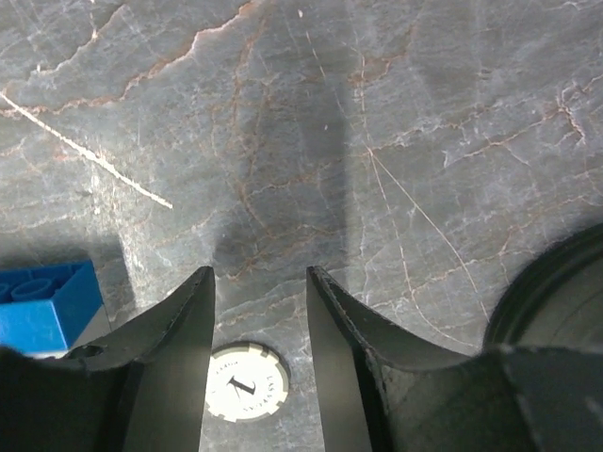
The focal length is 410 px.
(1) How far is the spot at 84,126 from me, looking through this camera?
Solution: Roughly 13.5 centimetres from the viewpoint.
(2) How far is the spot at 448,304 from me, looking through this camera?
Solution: Roughly 17.2 centimetres from the viewpoint.
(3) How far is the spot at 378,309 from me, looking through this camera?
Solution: Roughly 17.0 centimetres from the viewpoint.
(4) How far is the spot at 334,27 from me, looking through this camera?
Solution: Roughly 13.4 centimetres from the viewpoint.
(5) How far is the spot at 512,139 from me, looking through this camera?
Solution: Roughly 15.3 centimetres from the viewpoint.
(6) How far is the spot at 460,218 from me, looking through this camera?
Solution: Roughly 16.0 centimetres from the viewpoint.
